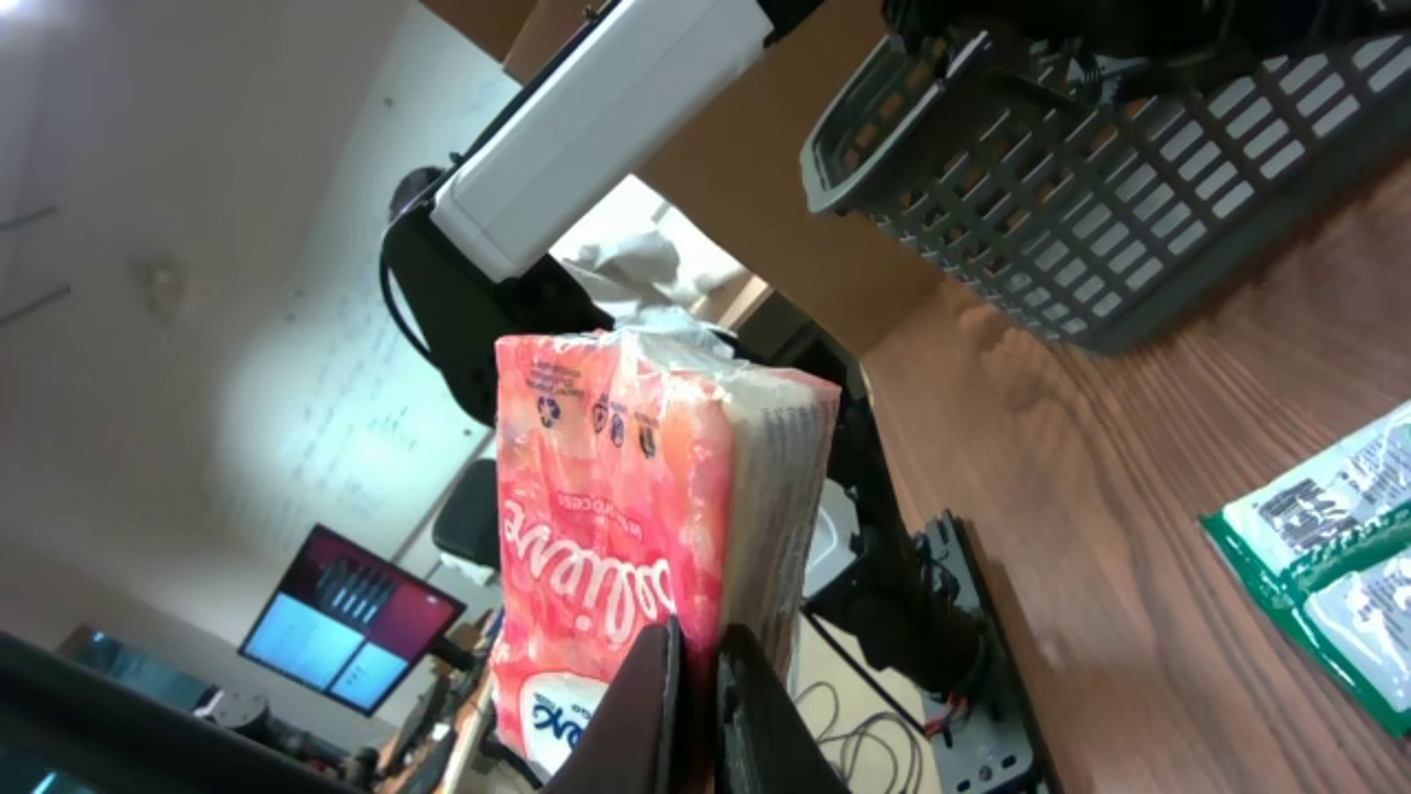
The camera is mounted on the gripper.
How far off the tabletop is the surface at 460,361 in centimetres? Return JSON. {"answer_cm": 41.4}
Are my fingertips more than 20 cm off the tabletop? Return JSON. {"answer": true}
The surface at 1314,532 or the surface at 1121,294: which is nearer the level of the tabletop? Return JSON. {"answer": "surface at 1314,532"}
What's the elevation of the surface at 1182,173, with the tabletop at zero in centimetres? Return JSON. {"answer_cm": 10.4}
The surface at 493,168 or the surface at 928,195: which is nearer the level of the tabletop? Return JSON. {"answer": "surface at 928,195"}
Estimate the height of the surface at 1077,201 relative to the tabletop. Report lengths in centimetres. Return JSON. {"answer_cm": 14.4}
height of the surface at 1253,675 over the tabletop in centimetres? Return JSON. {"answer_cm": 0.0}
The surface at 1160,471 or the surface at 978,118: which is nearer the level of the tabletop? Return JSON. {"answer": "surface at 1160,471"}
